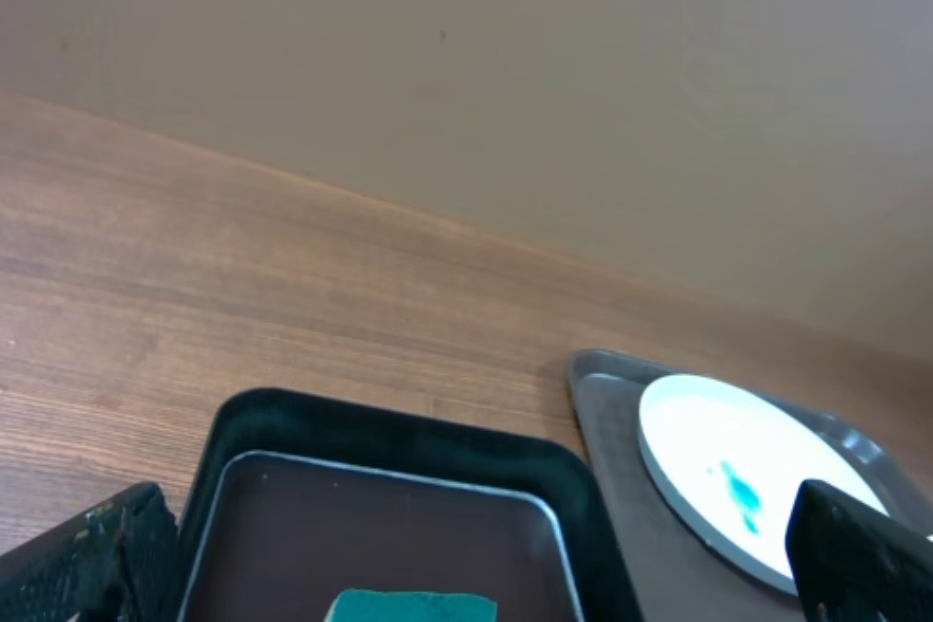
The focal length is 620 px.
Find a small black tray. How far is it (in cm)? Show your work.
Position in the image: (353, 495)
Opposite edges: (187, 511), (606, 514)
Size in pixels = √((606 − 187)² + (514 − 511)²) = 419 px
True size ≈ 19.1 cm
Depth = focal length × true size ÷ size in pixels = 620 × 19.1 ÷ 419 = 28.3 cm
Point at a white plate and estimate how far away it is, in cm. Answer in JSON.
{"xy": [732, 456], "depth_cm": 44.0}
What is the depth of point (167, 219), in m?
0.449
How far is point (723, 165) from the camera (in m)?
0.622
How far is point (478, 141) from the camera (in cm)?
58.9
